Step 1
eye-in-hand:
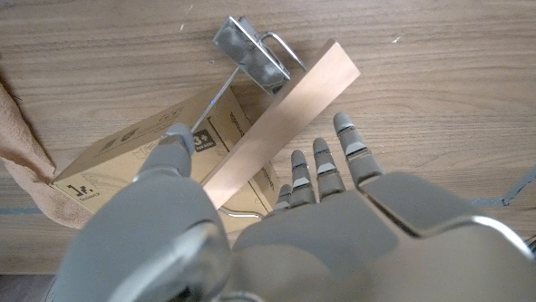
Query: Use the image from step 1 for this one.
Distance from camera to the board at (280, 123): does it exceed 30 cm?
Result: Nope.
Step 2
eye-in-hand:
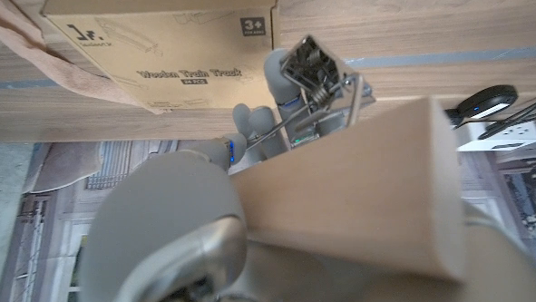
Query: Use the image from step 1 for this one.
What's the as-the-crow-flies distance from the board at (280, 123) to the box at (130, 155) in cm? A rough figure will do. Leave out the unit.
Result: 13
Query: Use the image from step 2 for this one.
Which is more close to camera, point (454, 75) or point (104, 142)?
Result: point (454, 75)
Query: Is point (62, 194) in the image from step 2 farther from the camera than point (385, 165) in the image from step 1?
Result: Yep.
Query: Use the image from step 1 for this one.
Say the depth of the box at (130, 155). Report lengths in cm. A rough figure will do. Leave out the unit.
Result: 18
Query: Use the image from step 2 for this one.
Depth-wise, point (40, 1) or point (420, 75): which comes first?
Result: point (40, 1)
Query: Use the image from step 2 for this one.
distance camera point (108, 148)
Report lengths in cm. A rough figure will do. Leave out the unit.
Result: 65
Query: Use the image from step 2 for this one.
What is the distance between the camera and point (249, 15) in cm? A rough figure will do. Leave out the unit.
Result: 18
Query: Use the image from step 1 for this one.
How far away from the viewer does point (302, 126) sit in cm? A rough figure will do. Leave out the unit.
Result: 15
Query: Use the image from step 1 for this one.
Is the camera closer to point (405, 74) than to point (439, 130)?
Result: Yep.
